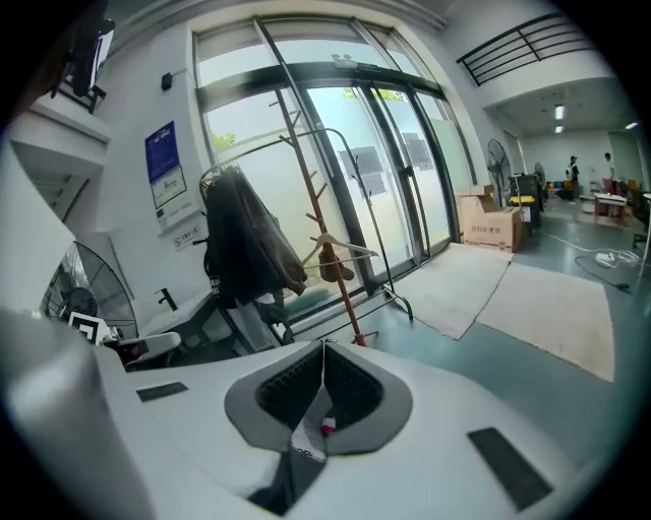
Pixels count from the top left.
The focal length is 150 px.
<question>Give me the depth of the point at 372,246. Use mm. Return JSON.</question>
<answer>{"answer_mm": 1577}</answer>
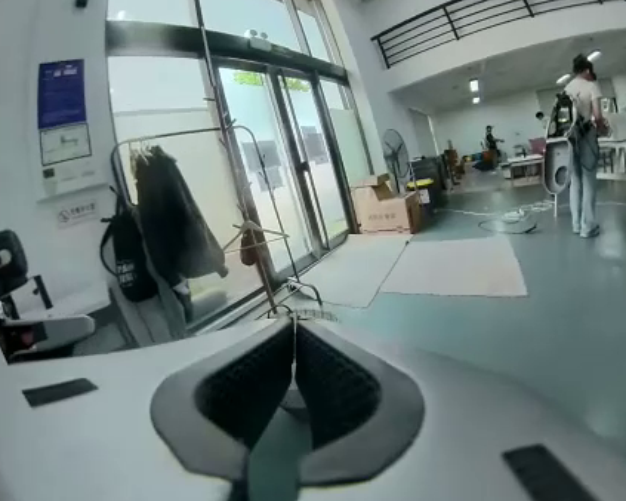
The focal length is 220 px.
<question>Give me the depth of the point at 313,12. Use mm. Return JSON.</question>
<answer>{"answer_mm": 2679}</answer>
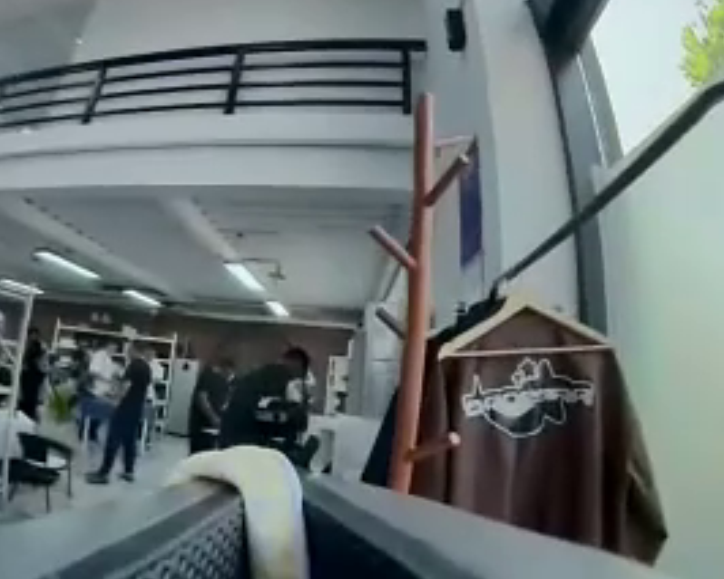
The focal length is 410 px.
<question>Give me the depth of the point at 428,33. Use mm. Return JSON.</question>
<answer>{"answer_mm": 2619}</answer>
